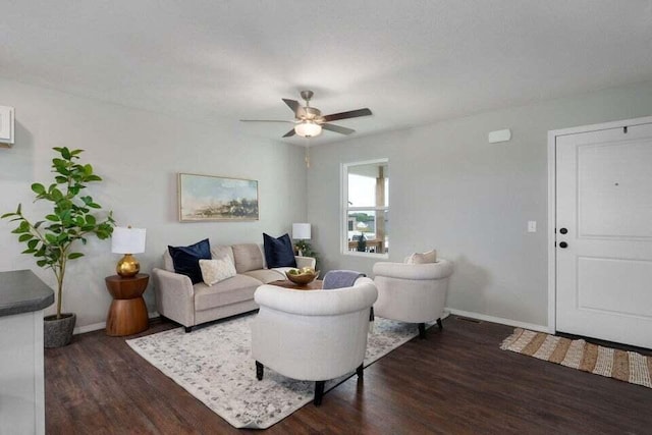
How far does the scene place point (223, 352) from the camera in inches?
116

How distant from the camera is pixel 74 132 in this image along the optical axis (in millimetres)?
3426

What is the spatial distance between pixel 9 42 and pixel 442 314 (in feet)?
14.9

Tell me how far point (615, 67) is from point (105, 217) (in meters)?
5.12

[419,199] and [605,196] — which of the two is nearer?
[605,196]

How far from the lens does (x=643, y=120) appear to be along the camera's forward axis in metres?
3.07

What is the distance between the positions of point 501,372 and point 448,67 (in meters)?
2.55

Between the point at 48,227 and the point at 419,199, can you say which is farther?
the point at 419,199

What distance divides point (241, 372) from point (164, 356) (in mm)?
816

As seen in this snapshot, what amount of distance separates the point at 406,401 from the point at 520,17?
2616 millimetres

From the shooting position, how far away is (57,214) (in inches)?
120

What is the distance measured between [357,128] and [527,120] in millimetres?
2084

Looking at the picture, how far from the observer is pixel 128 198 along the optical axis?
379 centimetres

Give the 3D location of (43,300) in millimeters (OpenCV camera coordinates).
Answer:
(-1023, 299, 1184)

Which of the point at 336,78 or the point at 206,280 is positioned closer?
the point at 336,78

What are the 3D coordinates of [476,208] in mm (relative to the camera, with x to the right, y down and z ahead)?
(1860, -113, 4047)

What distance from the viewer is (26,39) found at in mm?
2336

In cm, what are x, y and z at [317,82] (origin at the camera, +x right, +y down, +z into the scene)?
(-8, -126, 305)

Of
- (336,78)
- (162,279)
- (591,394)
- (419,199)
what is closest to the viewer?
(591,394)

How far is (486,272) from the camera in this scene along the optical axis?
396 cm

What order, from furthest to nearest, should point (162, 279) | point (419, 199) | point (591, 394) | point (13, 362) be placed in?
point (419, 199) > point (162, 279) > point (591, 394) > point (13, 362)

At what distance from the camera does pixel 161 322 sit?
12.6 ft

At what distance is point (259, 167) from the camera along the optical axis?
17.0 ft
